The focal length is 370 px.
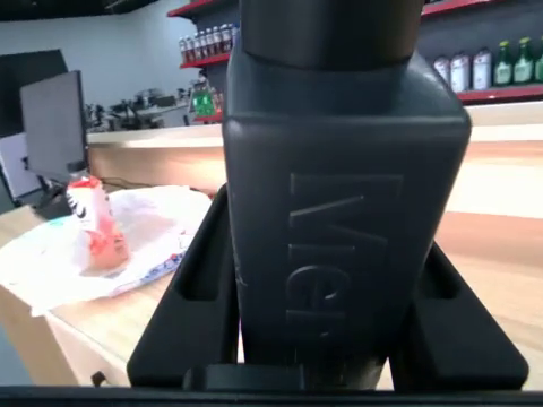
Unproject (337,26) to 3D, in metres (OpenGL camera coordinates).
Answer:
(0.010, 0.026, -0.053)

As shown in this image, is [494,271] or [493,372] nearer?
[493,372]

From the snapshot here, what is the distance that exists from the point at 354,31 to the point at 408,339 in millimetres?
62

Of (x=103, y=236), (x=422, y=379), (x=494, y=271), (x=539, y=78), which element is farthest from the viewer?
(x=539, y=78)

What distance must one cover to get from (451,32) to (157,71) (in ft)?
14.60

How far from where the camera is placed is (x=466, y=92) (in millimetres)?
1804

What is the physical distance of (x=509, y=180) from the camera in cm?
57.1

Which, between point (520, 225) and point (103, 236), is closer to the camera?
point (520, 225)

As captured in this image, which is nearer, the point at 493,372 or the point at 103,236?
the point at 493,372

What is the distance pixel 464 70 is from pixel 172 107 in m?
3.31

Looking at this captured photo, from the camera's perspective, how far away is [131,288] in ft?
2.06

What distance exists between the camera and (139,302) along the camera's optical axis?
1.959 ft

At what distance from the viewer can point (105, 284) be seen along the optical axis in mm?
593

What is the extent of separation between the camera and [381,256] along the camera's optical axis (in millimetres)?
65

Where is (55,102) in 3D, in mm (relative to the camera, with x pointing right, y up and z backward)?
(-614, 288, -1066)

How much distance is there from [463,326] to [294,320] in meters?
0.03

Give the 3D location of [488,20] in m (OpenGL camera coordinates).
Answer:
(1.063, 0.897, -1.794)

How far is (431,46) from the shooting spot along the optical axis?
198.1 cm

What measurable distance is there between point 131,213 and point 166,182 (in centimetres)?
37.4

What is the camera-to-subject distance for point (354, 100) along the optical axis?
0.05m

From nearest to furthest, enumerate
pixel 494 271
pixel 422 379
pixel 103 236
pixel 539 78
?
1. pixel 422 379
2. pixel 494 271
3. pixel 103 236
4. pixel 539 78

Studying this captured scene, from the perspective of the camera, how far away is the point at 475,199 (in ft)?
2.03

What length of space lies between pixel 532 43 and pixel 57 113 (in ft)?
6.46
